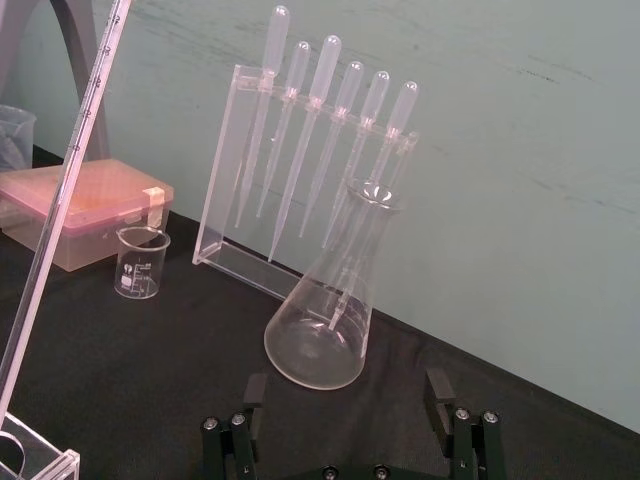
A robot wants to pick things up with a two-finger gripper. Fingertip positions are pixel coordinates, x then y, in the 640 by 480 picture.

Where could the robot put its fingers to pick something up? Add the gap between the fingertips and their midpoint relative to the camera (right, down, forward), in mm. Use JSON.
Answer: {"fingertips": [[100, 263], [178, 271]], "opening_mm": 60, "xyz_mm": [-153, 18, 327]}

